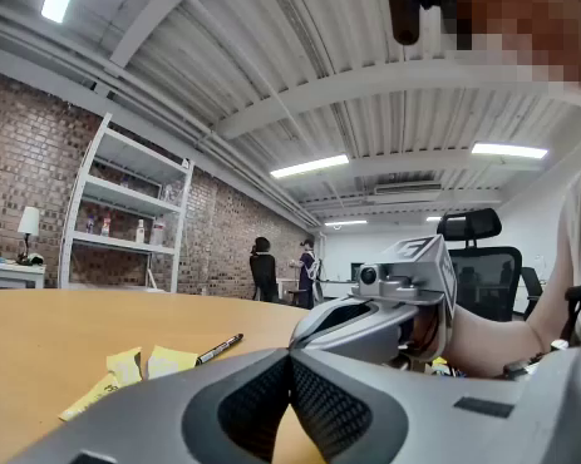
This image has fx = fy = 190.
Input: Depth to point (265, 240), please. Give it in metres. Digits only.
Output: 2.02
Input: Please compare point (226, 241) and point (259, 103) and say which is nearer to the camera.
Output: point (259, 103)
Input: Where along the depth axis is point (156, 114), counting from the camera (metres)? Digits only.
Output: 1.74
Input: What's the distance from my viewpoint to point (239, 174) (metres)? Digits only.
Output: 3.41
